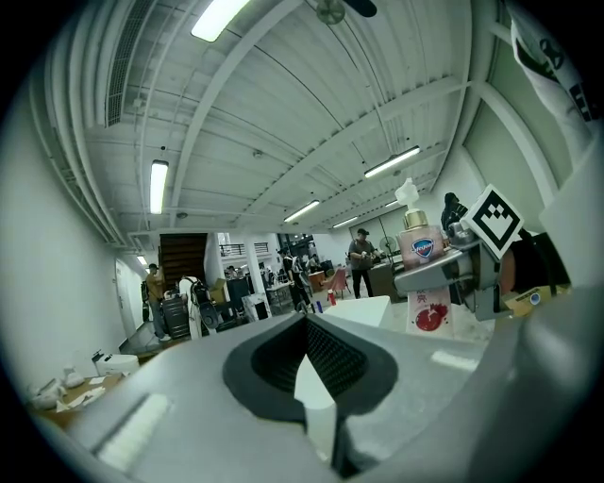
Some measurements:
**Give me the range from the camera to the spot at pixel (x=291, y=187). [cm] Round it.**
Roughly 289 cm from the viewpoint.

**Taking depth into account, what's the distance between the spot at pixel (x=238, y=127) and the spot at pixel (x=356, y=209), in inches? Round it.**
That's roughly 171 in.

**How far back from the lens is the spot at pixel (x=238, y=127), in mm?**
Roughly 1275 mm from the viewpoint.

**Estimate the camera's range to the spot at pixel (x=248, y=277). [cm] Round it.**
Depth: 401 cm.

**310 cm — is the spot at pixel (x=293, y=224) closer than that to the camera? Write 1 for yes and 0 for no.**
0

